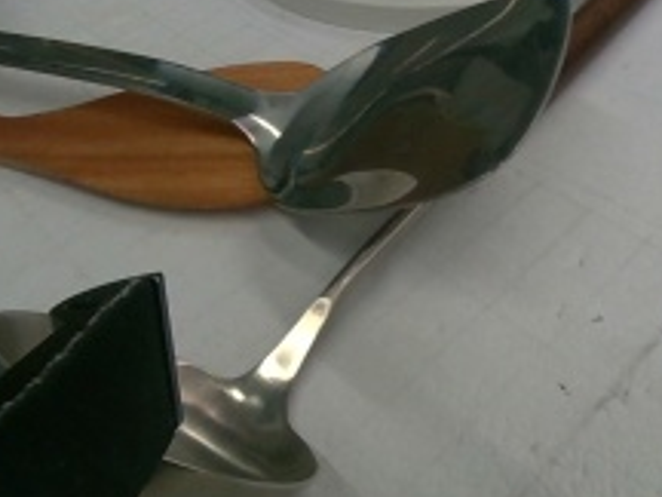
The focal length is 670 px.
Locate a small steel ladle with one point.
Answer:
(213, 455)

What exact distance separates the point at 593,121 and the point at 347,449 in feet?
0.458

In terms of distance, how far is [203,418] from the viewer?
0.164 metres

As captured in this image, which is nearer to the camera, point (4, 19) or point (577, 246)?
point (577, 246)

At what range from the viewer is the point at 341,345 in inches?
6.98

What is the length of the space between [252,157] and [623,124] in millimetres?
125

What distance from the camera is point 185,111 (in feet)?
0.812

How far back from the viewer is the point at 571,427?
0.150m

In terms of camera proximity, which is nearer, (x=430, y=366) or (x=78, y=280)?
(x=430, y=366)

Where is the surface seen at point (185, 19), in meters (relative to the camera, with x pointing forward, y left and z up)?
(0.308, 0.063, 0.101)

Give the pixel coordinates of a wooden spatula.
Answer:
(75,145)

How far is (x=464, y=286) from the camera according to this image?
0.599 feet

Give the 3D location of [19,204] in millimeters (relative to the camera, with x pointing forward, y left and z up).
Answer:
(240, 103, 15)

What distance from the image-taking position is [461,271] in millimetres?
187

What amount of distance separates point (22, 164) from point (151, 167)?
1.92 inches

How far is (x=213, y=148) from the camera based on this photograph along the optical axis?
23.1cm

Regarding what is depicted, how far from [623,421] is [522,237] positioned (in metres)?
0.063

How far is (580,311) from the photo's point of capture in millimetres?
170

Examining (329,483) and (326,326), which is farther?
(326,326)
